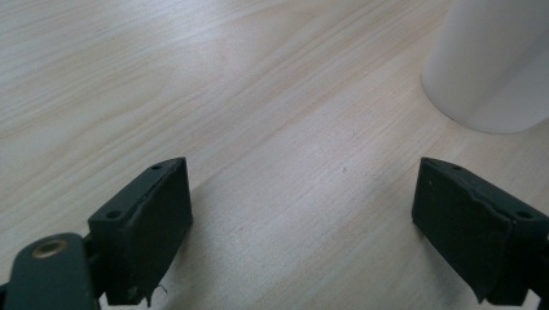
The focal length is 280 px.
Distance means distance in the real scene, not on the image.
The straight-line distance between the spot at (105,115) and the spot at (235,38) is 2.9 in.
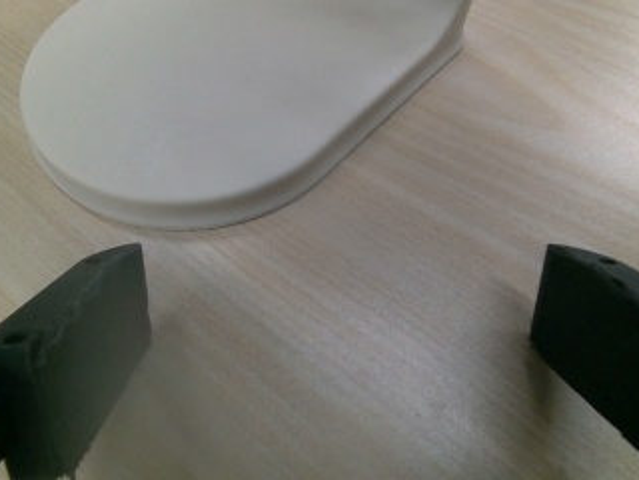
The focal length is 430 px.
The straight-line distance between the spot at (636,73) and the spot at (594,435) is 4.7 in.
